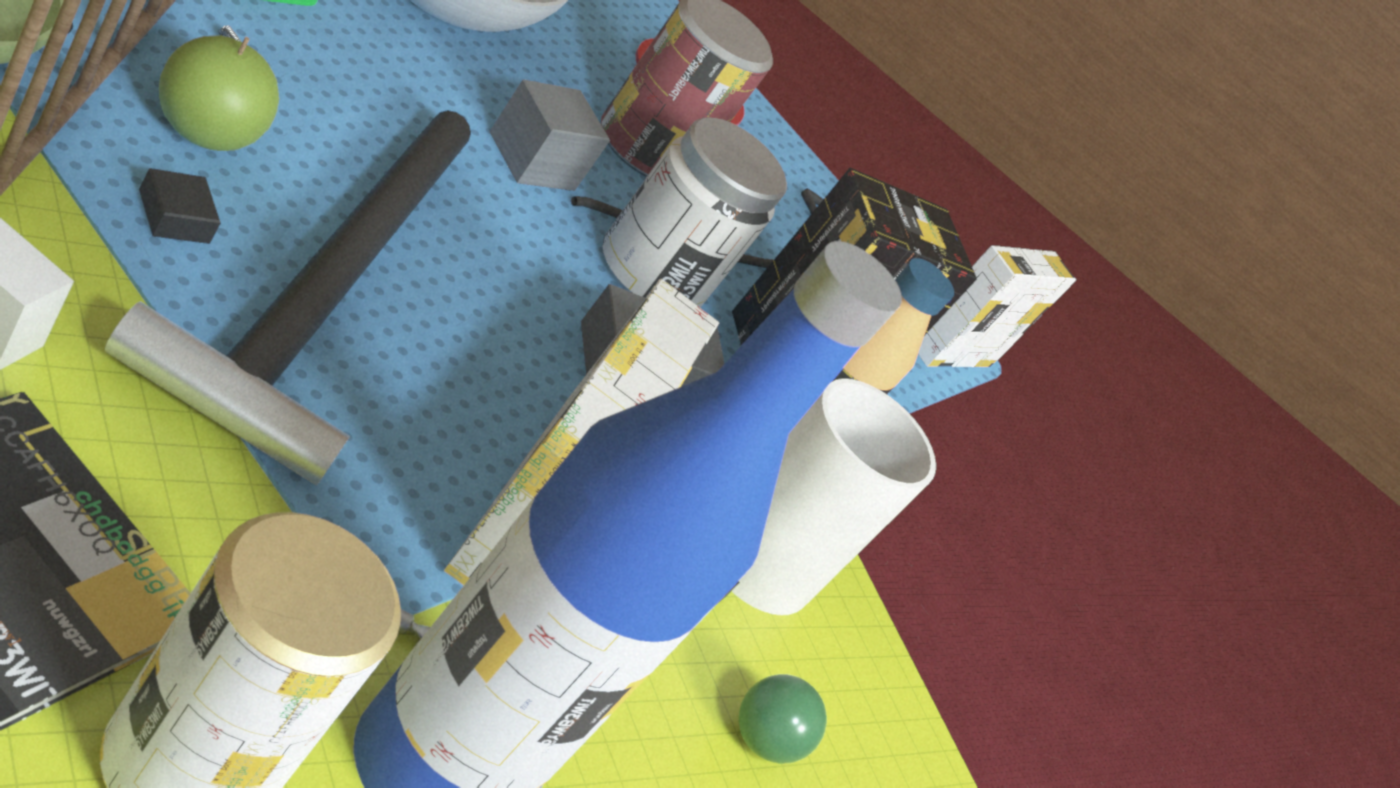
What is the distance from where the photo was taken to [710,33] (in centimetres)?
102.9

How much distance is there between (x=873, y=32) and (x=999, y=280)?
91.51 inches

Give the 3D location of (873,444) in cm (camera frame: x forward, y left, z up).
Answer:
(86.1, -9.4, -2.7)

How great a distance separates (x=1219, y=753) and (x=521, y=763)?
1922mm

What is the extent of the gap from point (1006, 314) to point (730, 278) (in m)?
0.207

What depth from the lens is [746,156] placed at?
3.128 feet

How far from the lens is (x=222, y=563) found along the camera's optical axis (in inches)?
20.55

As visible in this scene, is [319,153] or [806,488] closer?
[806,488]

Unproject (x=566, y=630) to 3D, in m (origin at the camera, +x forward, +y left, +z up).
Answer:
(0.561, 0.047, -0.083)

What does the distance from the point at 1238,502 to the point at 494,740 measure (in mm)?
2537

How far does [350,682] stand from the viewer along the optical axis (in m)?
0.530

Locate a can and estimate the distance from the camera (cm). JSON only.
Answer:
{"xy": [255, 660], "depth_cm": 51.2}

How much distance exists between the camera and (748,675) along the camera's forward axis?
81.4 centimetres

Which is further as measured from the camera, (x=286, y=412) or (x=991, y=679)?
(x=991, y=679)

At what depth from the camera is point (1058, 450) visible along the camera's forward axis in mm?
2648

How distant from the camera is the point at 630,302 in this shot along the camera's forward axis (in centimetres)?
91.2

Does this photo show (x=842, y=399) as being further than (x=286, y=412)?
Yes

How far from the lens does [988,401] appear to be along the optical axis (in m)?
2.625
